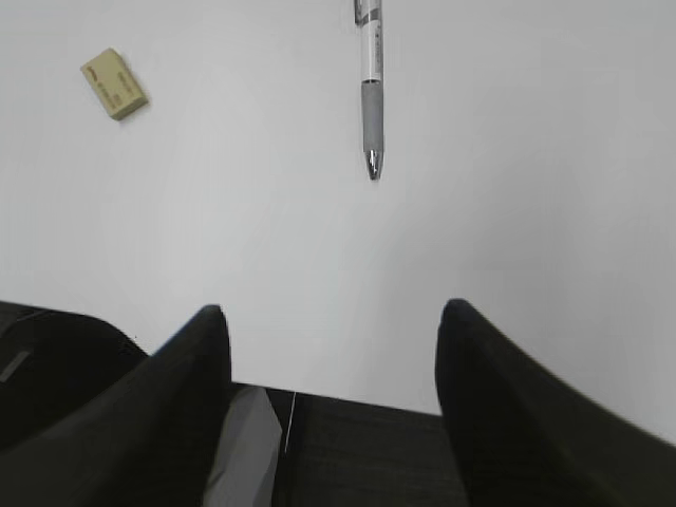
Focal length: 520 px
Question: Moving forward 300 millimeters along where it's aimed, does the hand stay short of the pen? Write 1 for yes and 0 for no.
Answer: 0

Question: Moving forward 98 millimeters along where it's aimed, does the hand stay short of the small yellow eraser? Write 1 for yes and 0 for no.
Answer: 1

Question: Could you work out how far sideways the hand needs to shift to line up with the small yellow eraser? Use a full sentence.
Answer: Taken left-right from the claw, the small yellow eraser is located 121 millimeters to the left.

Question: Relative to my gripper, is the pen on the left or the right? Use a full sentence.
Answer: From the hand's current position, the pen is to the right.

